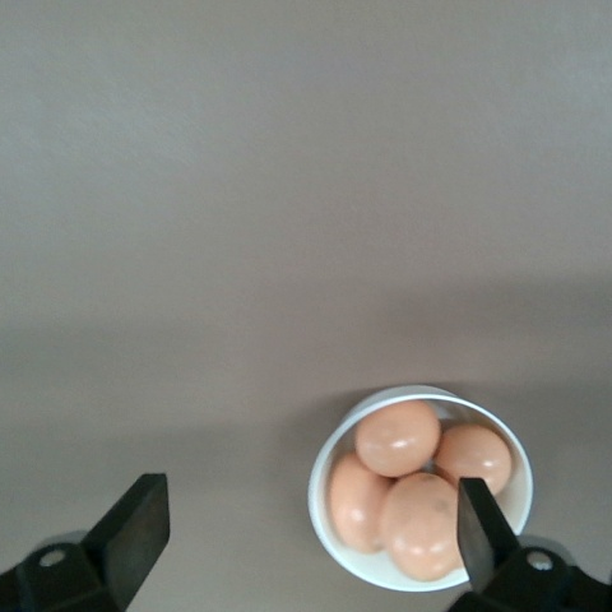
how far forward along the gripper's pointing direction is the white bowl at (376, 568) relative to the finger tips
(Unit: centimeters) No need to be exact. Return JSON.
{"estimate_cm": 10}
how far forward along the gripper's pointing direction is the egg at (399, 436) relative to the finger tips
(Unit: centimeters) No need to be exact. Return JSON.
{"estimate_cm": 9}
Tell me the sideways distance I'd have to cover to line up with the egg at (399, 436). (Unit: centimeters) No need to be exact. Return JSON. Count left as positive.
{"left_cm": -4}
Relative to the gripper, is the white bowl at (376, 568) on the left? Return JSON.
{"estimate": false}
